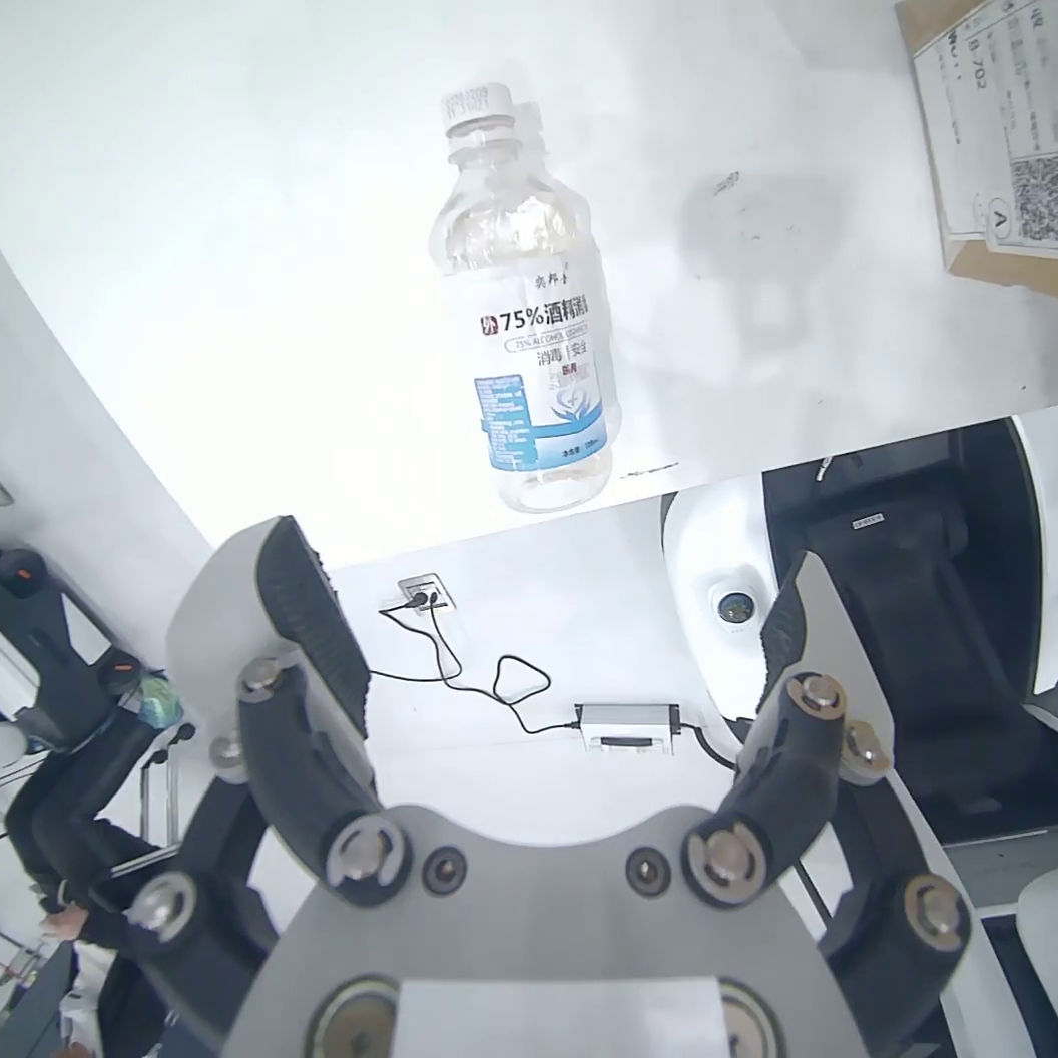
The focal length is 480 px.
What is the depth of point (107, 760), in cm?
138.8
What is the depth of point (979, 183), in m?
0.165
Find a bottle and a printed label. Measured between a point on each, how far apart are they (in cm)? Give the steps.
Bottle: at (513, 251), depth ≈ 19.2 cm
Printed label: at (522, 318), depth ≈ 20.2 cm
Difference in the image plane ≈ 2.3 cm
Depth difference = 20.2 - 19.2 = 1.0 cm
Distance = √(difference in the image plane² + depth difference²) = √(2.3² + 1.0²) = 2.5 cm
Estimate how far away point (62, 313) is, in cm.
29.2
